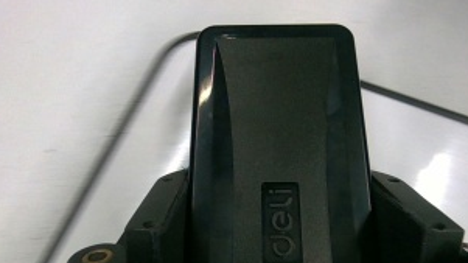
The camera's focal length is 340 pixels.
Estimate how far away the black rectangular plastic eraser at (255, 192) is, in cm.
8.3
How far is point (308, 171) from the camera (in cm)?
8.3
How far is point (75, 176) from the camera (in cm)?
13.3
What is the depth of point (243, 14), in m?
0.150
